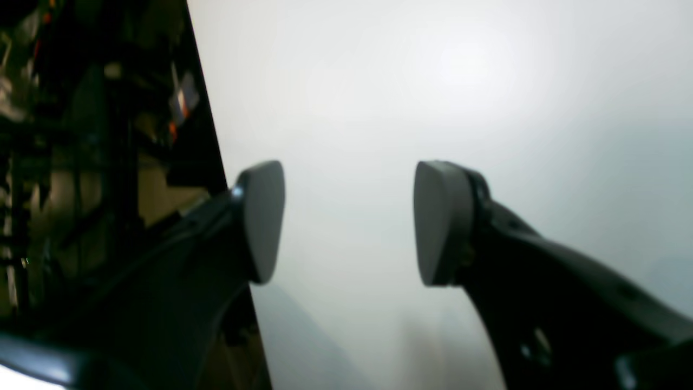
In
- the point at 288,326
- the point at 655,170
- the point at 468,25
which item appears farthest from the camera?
the point at 288,326

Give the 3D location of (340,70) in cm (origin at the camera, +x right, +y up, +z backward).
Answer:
(-1.2, 12.7, -29.3)

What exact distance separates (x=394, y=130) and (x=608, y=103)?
14.0cm

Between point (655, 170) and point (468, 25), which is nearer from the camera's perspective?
point (655, 170)

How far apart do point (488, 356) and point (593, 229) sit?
0.10 meters

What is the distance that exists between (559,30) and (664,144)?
0.291 ft

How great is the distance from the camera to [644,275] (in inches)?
6.03

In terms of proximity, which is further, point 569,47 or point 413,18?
point 413,18

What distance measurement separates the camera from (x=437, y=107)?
228mm

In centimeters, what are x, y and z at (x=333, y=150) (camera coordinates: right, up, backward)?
(-1.9, 4.7, -29.3)

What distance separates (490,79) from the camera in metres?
0.20

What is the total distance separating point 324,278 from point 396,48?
0.733 ft

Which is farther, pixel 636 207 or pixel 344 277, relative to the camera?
pixel 344 277

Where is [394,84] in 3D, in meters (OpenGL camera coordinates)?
(0.036, 0.098, -0.253)

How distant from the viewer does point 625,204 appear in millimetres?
160

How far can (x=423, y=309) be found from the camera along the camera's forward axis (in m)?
0.23

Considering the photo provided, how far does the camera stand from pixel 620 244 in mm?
160

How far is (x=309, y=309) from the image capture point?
0.999ft

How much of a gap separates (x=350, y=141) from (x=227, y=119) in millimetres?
241

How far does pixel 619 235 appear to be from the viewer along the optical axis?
0.16 m

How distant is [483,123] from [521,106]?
25mm

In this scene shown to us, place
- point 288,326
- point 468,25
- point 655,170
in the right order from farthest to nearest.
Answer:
point 288,326 → point 468,25 → point 655,170

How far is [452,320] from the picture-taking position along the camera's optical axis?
0.702ft
